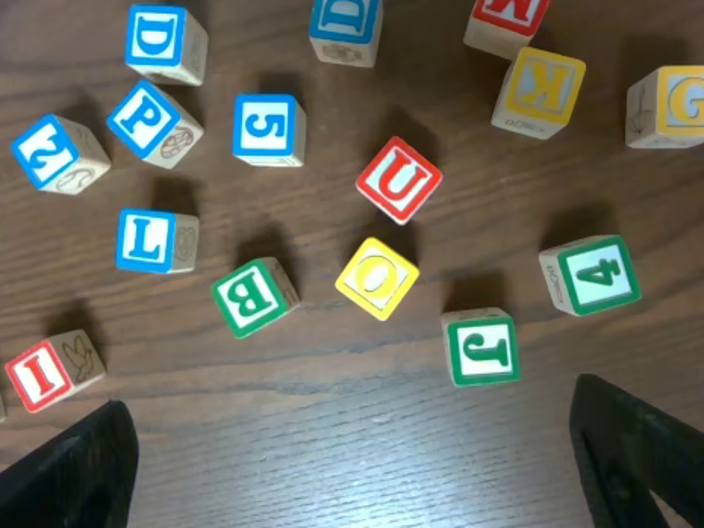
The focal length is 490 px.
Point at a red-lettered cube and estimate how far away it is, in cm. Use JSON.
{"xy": [400, 179], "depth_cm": 23.0}
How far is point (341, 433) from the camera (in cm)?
26.4
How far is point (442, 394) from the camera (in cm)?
25.8
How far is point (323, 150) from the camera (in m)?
0.264
